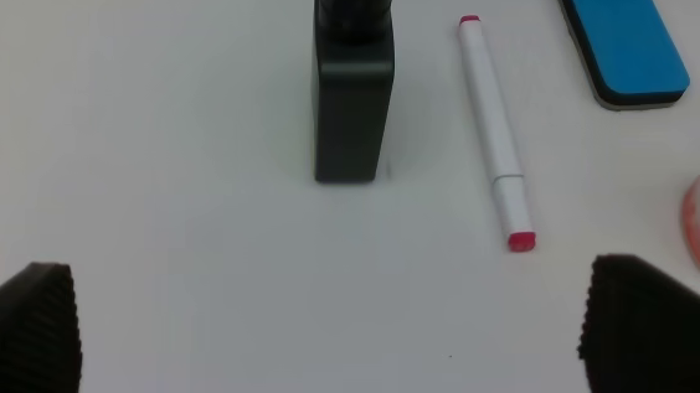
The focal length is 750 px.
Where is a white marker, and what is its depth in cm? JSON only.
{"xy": [492, 129], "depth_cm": 42.2}
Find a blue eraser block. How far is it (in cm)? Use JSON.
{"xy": [622, 27], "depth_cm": 46.2}
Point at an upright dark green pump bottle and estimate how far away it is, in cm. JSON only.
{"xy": [355, 76], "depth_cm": 33.2}
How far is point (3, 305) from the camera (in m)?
0.102
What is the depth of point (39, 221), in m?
0.396
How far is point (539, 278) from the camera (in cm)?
38.6
